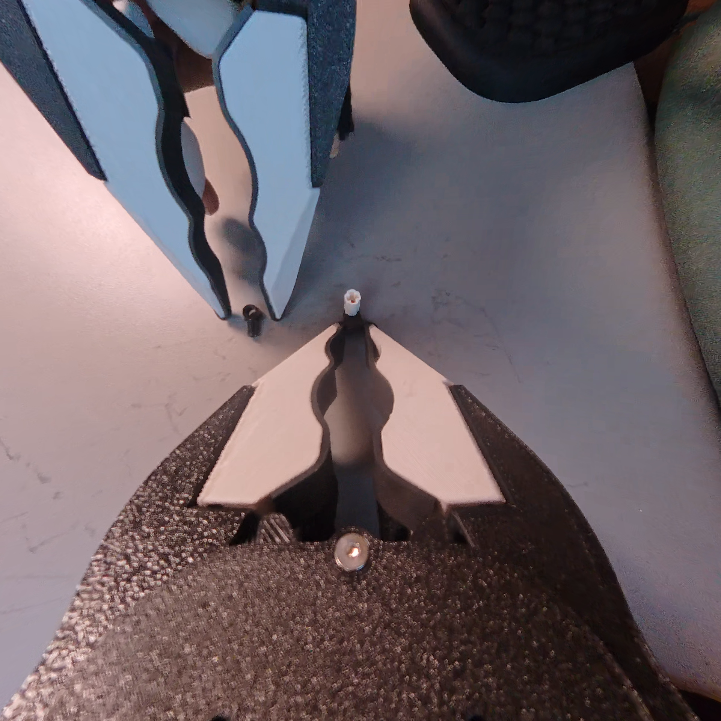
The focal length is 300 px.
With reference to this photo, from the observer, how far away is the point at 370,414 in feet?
0.481

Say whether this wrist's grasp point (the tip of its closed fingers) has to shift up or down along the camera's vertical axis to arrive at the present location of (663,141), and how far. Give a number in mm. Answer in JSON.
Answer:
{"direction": "up", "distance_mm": 111}

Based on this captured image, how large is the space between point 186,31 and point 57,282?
128mm

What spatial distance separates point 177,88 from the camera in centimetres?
9.7

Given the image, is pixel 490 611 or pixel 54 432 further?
pixel 54 432

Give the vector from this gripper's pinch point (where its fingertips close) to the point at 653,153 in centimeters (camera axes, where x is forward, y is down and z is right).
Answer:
(4.0, -11.7, 18.6)

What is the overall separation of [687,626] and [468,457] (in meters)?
0.161

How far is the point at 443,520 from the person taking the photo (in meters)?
0.061

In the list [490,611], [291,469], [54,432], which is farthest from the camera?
[54,432]

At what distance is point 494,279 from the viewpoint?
16.7 cm

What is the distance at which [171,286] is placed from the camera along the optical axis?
0.507 feet

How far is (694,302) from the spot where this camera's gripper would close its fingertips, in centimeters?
17.0

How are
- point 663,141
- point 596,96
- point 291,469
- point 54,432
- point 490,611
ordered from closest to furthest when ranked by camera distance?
1. point 490,611
2. point 291,469
3. point 54,432
4. point 663,141
5. point 596,96

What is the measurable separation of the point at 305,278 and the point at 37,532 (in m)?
0.160

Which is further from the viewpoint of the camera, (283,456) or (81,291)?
(81,291)

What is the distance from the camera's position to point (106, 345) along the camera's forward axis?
14.6 cm

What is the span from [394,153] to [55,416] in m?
0.223

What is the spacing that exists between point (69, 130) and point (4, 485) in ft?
0.473

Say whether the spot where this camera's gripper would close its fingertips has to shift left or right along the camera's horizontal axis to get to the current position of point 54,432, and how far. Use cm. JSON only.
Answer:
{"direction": "left", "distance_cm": 13.7}

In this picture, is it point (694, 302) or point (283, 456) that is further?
point (694, 302)

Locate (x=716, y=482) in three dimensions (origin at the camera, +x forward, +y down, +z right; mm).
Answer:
(148, 60, 174)

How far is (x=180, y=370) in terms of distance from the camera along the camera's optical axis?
0.477 feet

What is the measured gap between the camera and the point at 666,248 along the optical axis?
6.98 inches

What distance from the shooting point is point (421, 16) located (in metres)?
0.196

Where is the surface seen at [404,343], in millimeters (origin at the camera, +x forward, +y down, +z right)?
(156, -9, 23)

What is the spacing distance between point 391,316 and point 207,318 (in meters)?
0.094

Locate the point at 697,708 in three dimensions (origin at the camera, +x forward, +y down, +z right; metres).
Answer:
(0.121, 0.139, 0.135)
